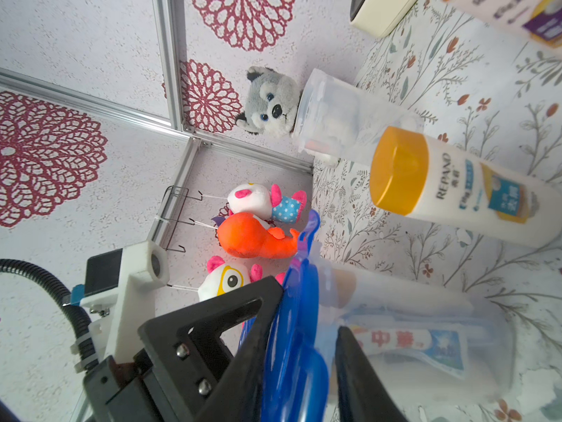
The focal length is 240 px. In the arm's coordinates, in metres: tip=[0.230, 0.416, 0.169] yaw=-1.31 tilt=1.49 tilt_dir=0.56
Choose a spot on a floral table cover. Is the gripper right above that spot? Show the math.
Floral table cover: at (540, 115)
Where the gripper would land: (301, 341)
Offset right in the picture ≈ 0.072 m
Offset up in the picture ≈ 0.128 m
Picture right, in the arm's axes = (cos(yaw), sin(yaw)) = (cos(-1.31), sin(-1.31)) = (0.258, -0.966)
Picture up, in the arm's axes = (-sin(yaw), cos(yaw)) = (0.966, 0.258)
Move = offset right × picture right + offset up × picture up = 0.072 × (0.258, -0.966) + 0.128 × (0.966, 0.258) = (0.142, -0.037) m
Goal = tip + move = (0.230, 0.416) + (0.142, -0.037) = (0.372, 0.379) m
Distance to move = √(0.142² + (-0.037)²) = 0.147 m
Lined up (within 0.02 m)? 0.147 ≥ 0.02, so no
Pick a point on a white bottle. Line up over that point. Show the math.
White bottle: at (432, 182)
Where the gripper would land: (301, 341)
Offset right in the picture ≈ 0.046 m
Offset up in the picture ≈ 0.058 m
Picture right, in the arm's axes = (cos(yaw), sin(yaw)) = (cos(-1.31), sin(-1.31)) = (0.258, -0.966)
Picture up, in the arm's axes = (-sin(yaw), cos(yaw)) = (0.966, 0.258)
Move = offset right × picture right + offset up × picture up = 0.046 × (0.258, -0.966) + 0.058 × (0.966, 0.258) = (0.068, -0.029) m
Goal = tip + move = (0.230, 0.416) + (0.068, -0.029) = (0.298, 0.387) m
Distance to move = √(0.068² + (-0.029)²) = 0.074 m
Already lined up (within 0.02 m)? 0.074 ≥ 0.02, so no
